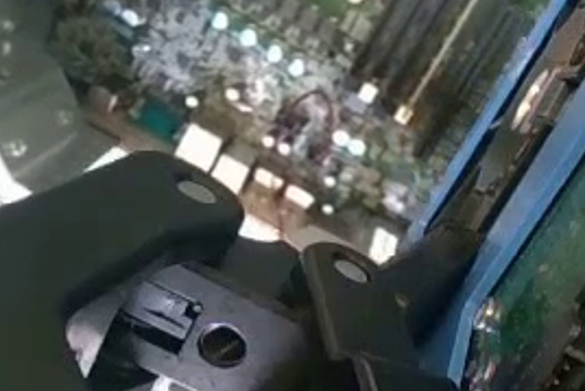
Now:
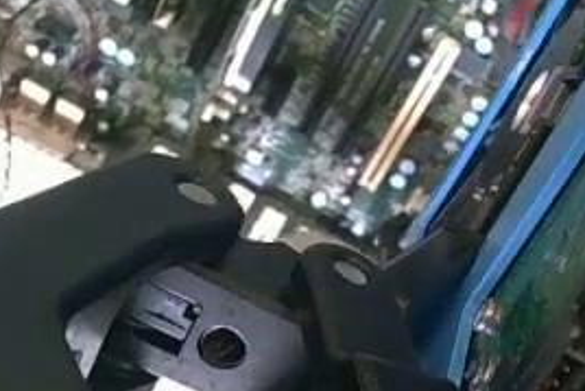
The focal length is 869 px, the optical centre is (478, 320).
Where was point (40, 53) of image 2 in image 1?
[275, 143]
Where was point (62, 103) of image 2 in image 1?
[292, 189]
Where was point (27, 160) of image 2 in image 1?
hidden
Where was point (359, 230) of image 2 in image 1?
hidden
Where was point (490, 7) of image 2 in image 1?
out of view
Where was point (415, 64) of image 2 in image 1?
out of view
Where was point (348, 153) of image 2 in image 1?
hidden
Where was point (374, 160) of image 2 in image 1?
hidden
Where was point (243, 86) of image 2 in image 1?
hidden
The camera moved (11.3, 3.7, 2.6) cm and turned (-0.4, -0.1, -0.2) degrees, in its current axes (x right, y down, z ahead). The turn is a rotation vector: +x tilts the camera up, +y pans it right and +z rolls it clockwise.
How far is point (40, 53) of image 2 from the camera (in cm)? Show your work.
In image 1: (275, 143)
Lens distortion: too large to triangulate
Estimated depth ≈ 43.0 cm
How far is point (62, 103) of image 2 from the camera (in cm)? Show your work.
In image 1: (292, 189)
Lens distortion: small
Without the rotation = (292, 189) rotated by (0.4, 0.1, 0.2) degrees = (294, 182)
Disparity in x = 294 - 62 = 232 px
Pixels from centre = 294 - 478 = -184 px
Depth = (focal length × move right - pixels from centre × move ahead) / disparity = (869 × 11.3 - (-184) × 2.6) / 232 = (9819.7 - (-478.4)) / 232 = 10298.1 / 232 = 44.4 cm
